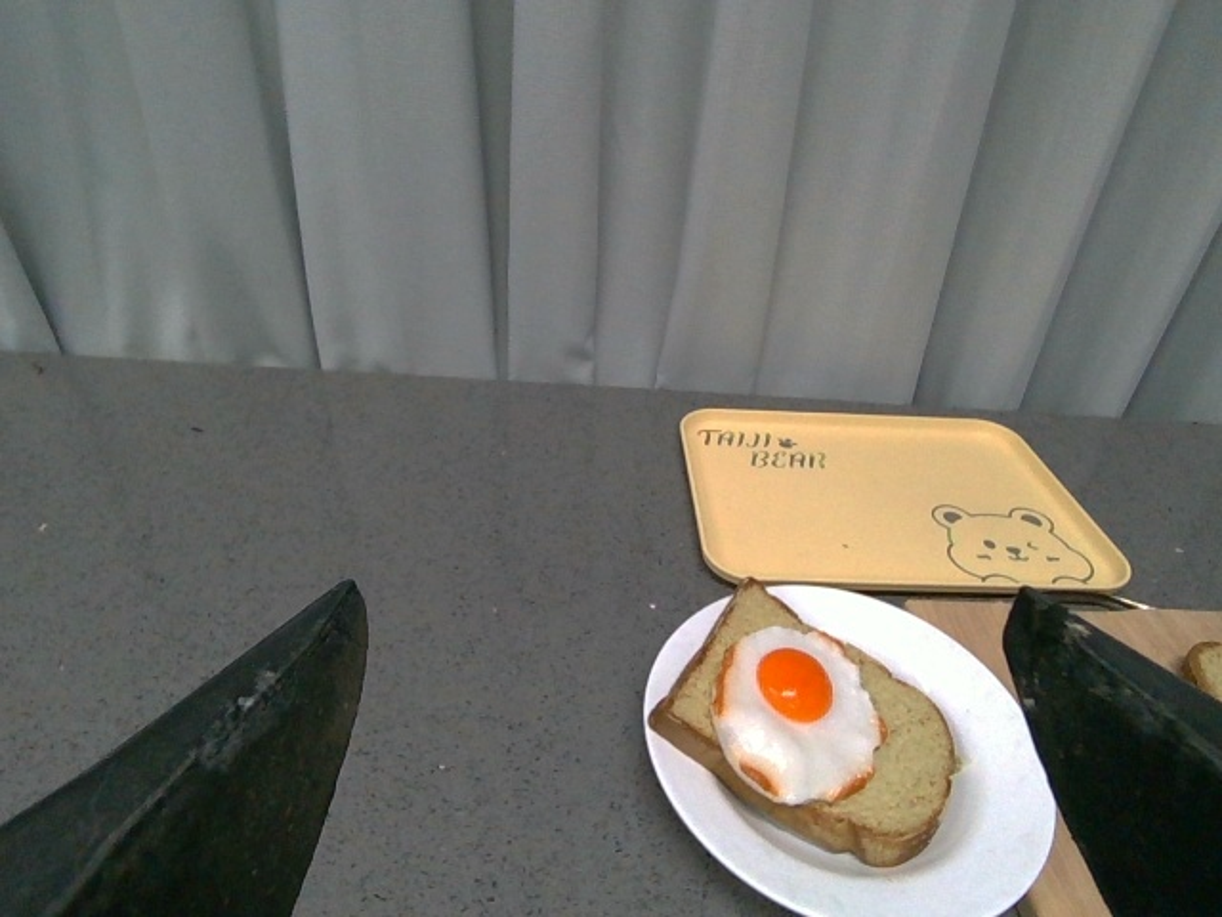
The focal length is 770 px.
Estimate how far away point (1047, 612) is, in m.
0.091
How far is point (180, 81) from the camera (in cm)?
59.1
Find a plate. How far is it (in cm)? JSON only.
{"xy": [986, 854], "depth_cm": 34.3}
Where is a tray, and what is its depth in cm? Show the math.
Pixel: (854, 501)
Edge pixels: (693, 495), (1084, 510)
Span in the image = √((1084 - 693)² + (510 - 495)²) = 391 px
Physical span ≈ 31.3 cm
Distance from the camera = focal length × physical span / span in the image = 770 × 31.3 / 391 = 61.6 cm
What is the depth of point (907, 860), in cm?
35.3
